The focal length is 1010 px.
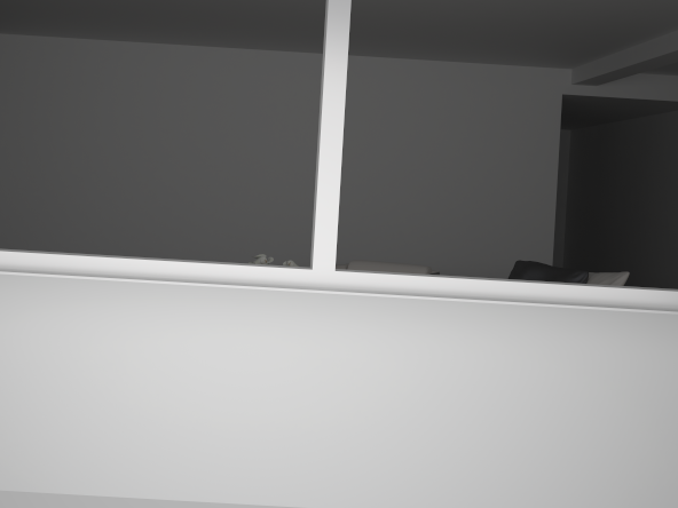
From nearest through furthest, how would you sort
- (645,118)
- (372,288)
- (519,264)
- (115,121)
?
(372,288)
(519,264)
(115,121)
(645,118)

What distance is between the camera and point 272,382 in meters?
3.89

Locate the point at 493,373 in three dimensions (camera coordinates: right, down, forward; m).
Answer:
(0.58, 0.45, 3.97)

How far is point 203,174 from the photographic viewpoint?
359 inches

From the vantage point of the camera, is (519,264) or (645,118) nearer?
(519,264)

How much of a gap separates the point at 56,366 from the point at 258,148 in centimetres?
554

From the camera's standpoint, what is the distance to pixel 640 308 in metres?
3.60

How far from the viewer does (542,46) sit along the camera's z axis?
8.16 meters

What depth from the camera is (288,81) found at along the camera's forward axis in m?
9.14

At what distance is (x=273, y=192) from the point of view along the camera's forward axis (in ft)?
30.2

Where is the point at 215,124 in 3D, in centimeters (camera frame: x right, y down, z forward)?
(-112, -118, 911)

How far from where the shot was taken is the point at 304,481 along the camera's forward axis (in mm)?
3924

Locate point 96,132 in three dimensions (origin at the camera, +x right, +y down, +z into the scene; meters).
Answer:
(-2.20, -1.11, 9.00)

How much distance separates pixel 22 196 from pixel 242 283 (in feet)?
19.8

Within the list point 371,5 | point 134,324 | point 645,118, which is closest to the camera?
point 134,324

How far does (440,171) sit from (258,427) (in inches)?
227

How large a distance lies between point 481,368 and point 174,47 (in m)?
5.93

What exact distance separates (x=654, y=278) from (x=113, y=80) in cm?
584

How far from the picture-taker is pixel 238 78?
9.10 meters

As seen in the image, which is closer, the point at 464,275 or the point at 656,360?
the point at 656,360

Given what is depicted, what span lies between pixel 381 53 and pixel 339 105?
5.58 m

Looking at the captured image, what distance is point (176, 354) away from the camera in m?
3.84
